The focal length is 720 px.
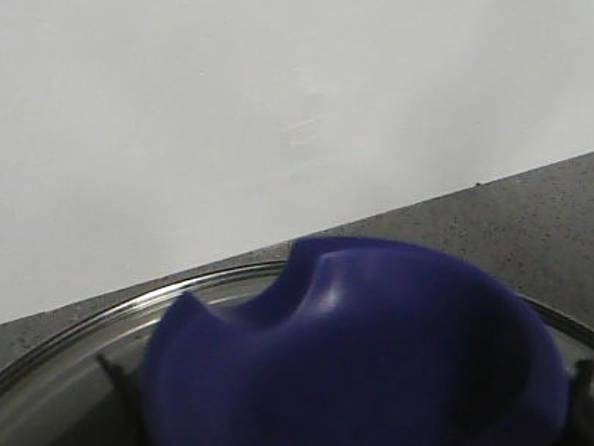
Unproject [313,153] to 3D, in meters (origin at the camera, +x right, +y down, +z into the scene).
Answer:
(0.010, -0.041, 0.426)

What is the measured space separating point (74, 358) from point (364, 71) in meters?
0.271

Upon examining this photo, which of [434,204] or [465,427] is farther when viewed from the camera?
[434,204]

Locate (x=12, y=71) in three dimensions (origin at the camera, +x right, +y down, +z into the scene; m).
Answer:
(-0.124, -0.067, 0.328)

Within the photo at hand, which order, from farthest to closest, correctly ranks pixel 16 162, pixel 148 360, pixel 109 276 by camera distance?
pixel 109 276 > pixel 16 162 > pixel 148 360

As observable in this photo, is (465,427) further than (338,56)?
No

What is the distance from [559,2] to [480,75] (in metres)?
0.067

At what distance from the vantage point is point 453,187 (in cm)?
49.6

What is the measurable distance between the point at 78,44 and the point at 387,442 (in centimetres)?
28.1

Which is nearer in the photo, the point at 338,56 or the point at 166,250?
the point at 338,56

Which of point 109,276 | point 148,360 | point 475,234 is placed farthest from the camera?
point 475,234

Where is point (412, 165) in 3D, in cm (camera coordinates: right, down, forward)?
(7.6, -3.8, 46.7)

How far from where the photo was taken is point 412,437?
0.100 meters

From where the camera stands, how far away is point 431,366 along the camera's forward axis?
4.22 inches

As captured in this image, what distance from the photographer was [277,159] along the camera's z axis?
418 millimetres

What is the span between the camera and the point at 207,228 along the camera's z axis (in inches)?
16.73

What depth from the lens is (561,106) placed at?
0.497m

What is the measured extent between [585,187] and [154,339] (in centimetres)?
45.7

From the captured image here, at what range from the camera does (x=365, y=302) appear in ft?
0.371

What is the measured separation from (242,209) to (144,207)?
0.058m

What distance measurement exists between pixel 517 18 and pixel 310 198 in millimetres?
169

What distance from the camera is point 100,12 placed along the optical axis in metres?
0.329

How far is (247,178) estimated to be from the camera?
41.6cm
